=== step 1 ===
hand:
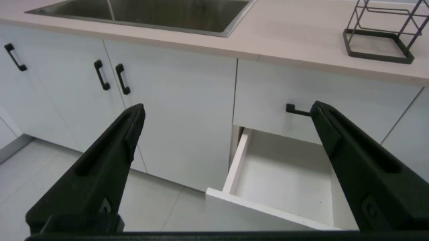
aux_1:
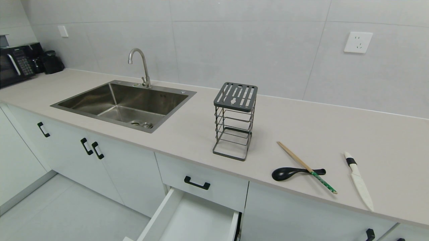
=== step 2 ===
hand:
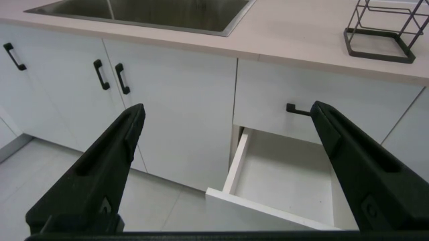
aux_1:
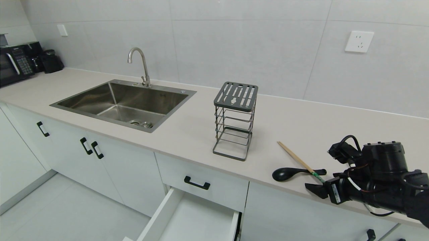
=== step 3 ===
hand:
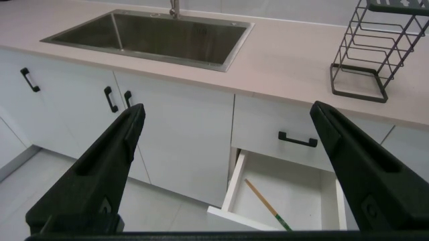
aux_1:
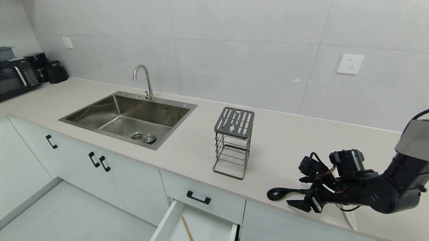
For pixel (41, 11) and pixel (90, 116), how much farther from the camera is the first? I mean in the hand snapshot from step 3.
About 18 cm

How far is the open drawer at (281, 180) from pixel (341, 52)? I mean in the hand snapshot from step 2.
About 41 cm

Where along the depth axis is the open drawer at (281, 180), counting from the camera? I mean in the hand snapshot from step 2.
About 70 cm

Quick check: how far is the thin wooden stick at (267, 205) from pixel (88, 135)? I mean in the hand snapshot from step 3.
About 78 cm

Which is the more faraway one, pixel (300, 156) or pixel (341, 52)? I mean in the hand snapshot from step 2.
Pixel (300, 156)

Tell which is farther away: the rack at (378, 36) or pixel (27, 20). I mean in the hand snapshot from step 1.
Pixel (27, 20)

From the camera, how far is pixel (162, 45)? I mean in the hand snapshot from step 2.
About 53 cm

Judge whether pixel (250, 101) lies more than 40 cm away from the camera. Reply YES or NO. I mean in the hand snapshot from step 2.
YES

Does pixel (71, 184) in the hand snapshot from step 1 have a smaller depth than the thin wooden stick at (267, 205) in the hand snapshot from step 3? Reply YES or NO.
YES

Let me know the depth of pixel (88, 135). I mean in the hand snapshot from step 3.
About 95 cm

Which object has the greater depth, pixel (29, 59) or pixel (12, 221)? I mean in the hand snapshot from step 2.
Pixel (12, 221)

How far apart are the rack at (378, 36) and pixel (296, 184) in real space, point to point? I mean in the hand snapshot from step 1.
About 46 cm

